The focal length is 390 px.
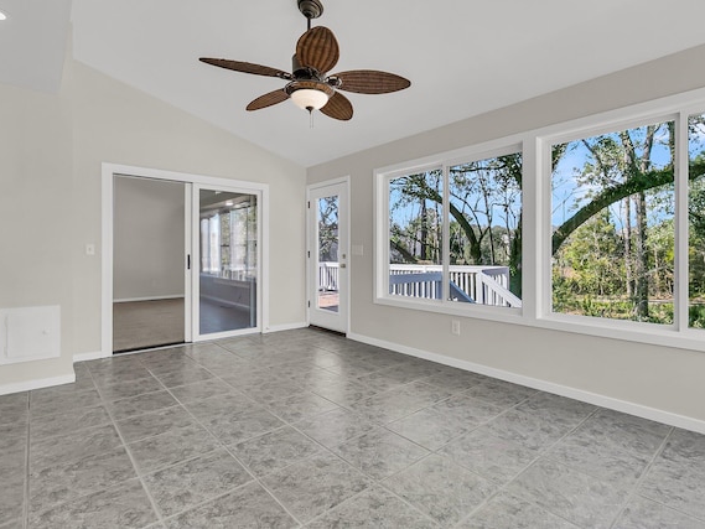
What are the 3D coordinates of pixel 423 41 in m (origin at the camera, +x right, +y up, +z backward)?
(0.54, 1.69, -2.92)

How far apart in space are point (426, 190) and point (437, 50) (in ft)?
5.56

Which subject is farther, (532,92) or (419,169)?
(419,169)

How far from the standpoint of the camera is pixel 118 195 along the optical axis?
28.5 ft

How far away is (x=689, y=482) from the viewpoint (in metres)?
1.92

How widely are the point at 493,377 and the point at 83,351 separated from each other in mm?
4266

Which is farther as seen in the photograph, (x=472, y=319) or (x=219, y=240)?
(x=219, y=240)

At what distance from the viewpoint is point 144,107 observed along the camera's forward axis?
4608 mm

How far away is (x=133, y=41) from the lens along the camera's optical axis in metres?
3.66

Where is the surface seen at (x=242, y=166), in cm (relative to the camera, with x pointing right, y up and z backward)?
(-150, 134, -537)

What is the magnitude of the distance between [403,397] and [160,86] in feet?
13.6

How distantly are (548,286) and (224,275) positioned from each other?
420cm

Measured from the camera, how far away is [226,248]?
5.58 m

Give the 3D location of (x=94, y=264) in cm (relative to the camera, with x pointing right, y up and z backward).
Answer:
(-278, 0, -432)

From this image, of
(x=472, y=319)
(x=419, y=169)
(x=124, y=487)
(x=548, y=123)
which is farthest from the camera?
(x=419, y=169)

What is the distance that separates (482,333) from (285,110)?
3213 mm

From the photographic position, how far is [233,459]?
224 cm

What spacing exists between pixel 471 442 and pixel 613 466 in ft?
2.51

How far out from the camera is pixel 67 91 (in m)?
3.60

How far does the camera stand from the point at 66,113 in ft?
11.7

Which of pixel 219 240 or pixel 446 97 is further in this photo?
pixel 219 240

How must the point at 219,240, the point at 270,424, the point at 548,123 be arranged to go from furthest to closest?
the point at 219,240 → the point at 548,123 → the point at 270,424

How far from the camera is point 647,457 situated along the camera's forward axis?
216 cm
